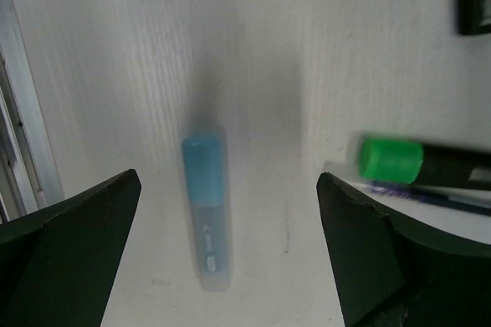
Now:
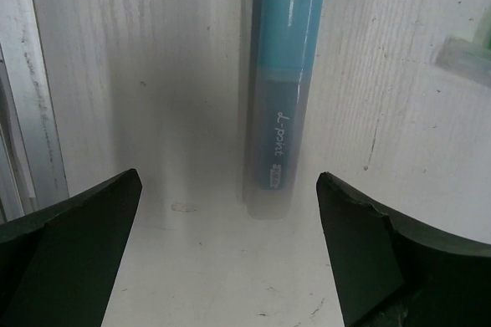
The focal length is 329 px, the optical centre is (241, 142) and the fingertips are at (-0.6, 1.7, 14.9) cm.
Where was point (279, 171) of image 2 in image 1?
[213, 261]
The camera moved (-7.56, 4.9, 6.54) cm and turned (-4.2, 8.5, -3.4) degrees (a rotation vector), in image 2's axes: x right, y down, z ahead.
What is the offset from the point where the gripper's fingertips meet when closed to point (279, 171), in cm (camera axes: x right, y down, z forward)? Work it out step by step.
Same point in image 1: (213, 261)
Lens distortion: small
With the camera's turn undone = (213, 261) rotated by (4.2, -8.5, 3.4) degrees = (158, 234)
Disparity in x = 158 - 279 = -121 px
Pixels from centre = 158 - 241 = -83 px
Depth = (focal length · move right - pixels from centre · move ahead) / disparity = (329 · (-7.56) - (-83) · 6.54) / (-121) = (-2487.24 - (-542.82)) / (-121) = -1944.42 / (-121) = 16.1 cm
Right of the camera = (x - centre x) · depth / focal length = (279 - 241) · 16.1 / 329 = 1.9 cm
Down from the camera = (y - centre y) · depth / focal length = (171 - 142) · 16.1 / 329 = 1.4 cm
From the fingertips = (right, down, depth) - fingertips = (1.9, 1.4, 16.1) - (-0.6, 1.7, 14.9) = (2.5, -0.3, 1.2) cm
Between the fingers? maybe
